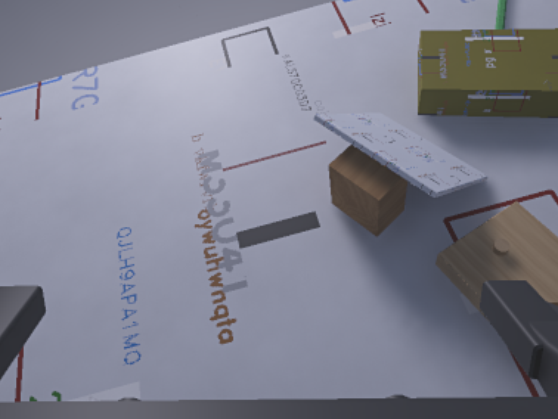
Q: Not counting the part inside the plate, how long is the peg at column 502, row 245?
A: around 6 mm
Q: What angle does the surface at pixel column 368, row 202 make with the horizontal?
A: around 89°
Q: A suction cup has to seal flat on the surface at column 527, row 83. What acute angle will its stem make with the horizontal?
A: around 88°
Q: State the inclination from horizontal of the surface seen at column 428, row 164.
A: around 41°
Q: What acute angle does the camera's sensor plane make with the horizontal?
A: around 32°
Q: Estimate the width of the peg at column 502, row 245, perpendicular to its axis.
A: around 9 mm
